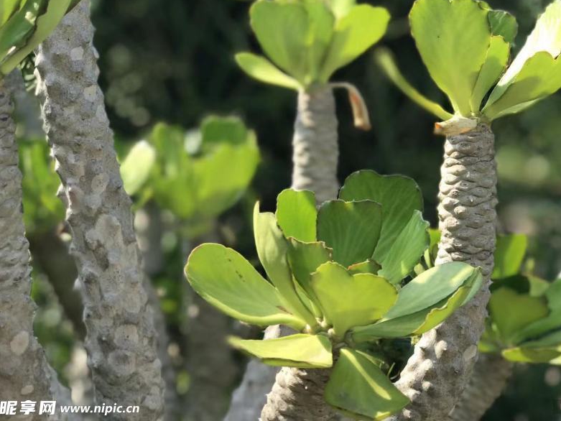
The longest side of the sunlit leaf near <235, 287> is approximately 0.086 m.
A grasp on the thick plant stem near <317, 144> requires a jaw opening of about 0.036 m.
Depth comparison of the fleshy leaf near <452, 44> and the leaf cluster near <312, 31>: the farther is the leaf cluster.
From where the picture was taken, the sunlit leaf near <235, 287> is about 0.840 m away.
